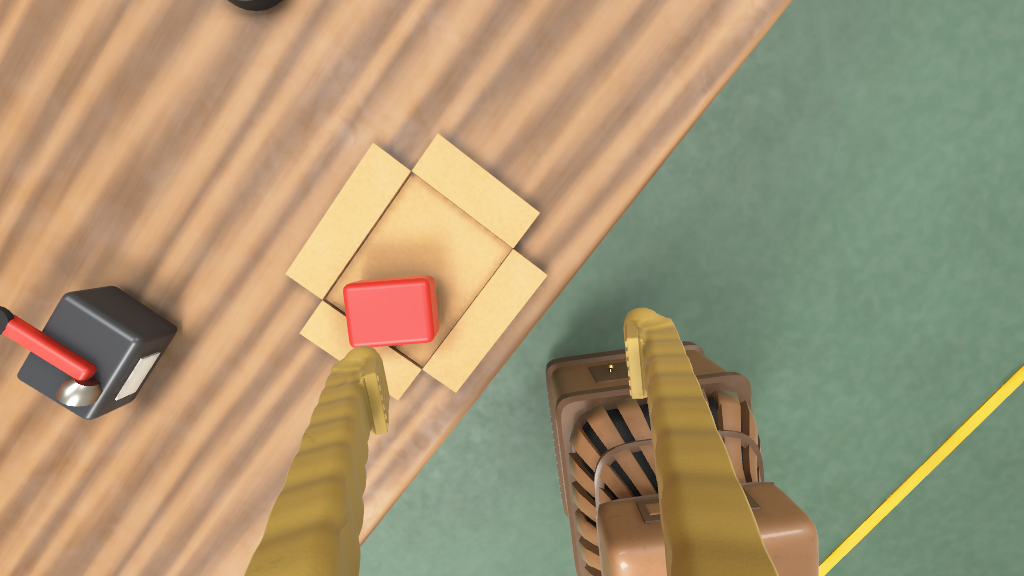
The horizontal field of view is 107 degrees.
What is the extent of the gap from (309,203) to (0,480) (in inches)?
21.48

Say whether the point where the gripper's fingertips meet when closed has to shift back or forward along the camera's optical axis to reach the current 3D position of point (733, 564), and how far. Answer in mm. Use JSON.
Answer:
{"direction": "back", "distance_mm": 162}

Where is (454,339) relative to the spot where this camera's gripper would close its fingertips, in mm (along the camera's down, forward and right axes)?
(18, 220, -64)

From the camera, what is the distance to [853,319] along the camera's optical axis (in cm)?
130.9

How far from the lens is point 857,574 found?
147.8 cm

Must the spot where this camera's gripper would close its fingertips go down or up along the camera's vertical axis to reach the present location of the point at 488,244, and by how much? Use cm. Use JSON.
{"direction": "up", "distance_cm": 9.2}

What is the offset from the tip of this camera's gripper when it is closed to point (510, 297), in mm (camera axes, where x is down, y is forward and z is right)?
(-32, 212, 2)

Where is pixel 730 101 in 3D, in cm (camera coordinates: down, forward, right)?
(-58.1, 119.0, 68.0)

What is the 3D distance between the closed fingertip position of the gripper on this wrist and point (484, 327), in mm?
219

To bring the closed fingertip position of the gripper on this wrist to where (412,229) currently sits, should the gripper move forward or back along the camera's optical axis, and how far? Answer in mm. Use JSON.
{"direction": "forward", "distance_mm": 204}

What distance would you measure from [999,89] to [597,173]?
1.685 meters

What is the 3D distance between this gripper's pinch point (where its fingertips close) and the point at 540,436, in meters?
1.248

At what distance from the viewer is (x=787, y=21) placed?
45.43 inches

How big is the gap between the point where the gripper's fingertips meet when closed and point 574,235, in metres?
0.247

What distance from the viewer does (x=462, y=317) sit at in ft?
1.460

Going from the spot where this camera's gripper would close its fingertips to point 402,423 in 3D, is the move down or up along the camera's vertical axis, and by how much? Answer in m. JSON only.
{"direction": "down", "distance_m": 0.127}

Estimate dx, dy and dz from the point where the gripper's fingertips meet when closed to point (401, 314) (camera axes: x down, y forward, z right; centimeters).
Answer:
(-1.5, 16.6, -11.1)

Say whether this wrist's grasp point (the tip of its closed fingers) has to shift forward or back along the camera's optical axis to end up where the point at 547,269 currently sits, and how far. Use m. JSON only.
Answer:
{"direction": "forward", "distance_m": 0.218}

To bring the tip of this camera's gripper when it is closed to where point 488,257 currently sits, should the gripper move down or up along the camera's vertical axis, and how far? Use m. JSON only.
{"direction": "up", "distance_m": 0.078}

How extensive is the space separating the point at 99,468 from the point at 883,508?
2.209 m
